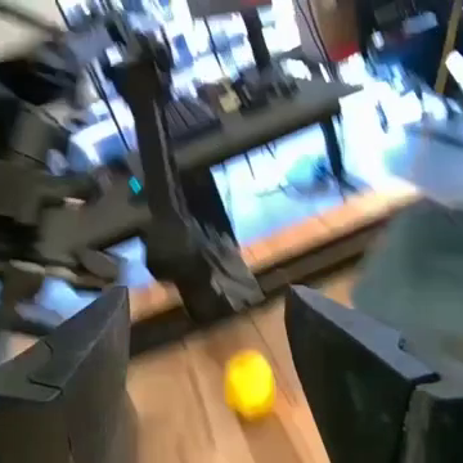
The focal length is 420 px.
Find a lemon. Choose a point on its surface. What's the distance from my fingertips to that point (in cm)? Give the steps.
Where the fingertips would meet: at (215, 304), depth ~ 10.9 cm
Lemon: at (248, 382), depth ~ 44.7 cm
Ahead = object depth - fingertip depth = 44.7 - 10.9 = 33.8 cm
Right of the fingertips ~ 6.8 cm
Down from the fingertips ~ 14.2 cm
Distance = sqrt(ahead**2 + right**2 + down**2) = sqrt(33.8**2 + 6.8**2 + 14.2**2) = 37.3 cm
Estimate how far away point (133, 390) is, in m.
0.559
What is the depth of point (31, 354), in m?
0.068
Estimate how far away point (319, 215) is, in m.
0.750
